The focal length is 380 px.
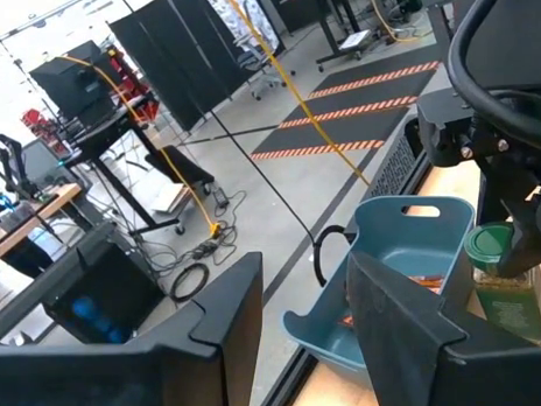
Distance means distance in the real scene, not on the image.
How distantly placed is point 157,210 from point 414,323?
3.358 meters

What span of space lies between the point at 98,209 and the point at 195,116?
3.331 metres

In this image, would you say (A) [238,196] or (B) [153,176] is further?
(B) [153,176]

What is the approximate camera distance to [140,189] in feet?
11.416

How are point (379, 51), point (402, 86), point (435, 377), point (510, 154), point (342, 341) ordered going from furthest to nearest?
point (379, 51)
point (402, 86)
point (342, 341)
point (510, 154)
point (435, 377)

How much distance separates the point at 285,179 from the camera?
2905 mm

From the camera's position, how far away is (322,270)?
1.756 meters

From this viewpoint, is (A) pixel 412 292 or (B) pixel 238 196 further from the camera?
(B) pixel 238 196

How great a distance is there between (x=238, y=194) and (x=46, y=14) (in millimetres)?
3328

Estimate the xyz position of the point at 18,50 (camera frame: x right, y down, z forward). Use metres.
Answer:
(-2.758, -1.662, 4.110)

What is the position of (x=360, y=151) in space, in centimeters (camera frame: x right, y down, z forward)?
(62.7, -35.9, 262.0)

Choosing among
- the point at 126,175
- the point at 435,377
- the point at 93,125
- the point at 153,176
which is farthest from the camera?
the point at 153,176

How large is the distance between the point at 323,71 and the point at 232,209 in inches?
97.14

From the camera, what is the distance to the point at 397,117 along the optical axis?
8.914 ft

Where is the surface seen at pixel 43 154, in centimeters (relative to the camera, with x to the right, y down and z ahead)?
(-197.3, -42.0, 327.9)

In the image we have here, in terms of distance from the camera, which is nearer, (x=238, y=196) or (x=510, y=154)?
(x=510, y=154)

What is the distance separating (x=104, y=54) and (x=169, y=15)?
294.7cm

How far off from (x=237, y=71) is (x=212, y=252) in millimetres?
4250

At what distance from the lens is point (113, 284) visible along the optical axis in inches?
87.65

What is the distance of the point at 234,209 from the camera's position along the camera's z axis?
9.647ft

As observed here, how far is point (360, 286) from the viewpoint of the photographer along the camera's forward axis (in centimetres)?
9.8

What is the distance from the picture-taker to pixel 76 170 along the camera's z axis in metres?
3.318

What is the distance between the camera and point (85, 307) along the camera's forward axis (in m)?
2.116
